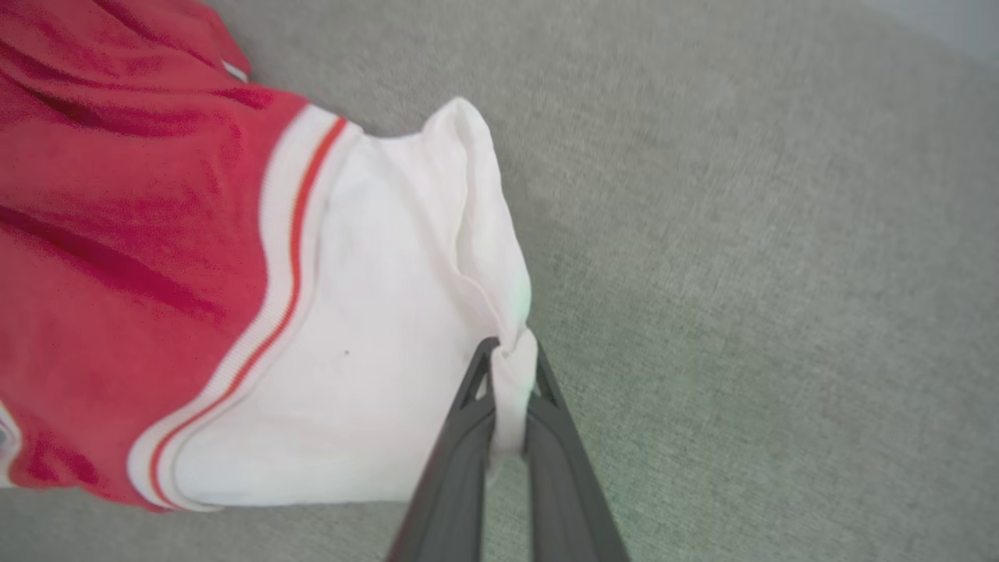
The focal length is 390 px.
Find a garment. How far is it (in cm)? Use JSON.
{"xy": [265, 275], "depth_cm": 13.0}
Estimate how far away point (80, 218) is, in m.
0.128
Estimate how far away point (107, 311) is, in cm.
12.4
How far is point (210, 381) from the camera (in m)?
0.125
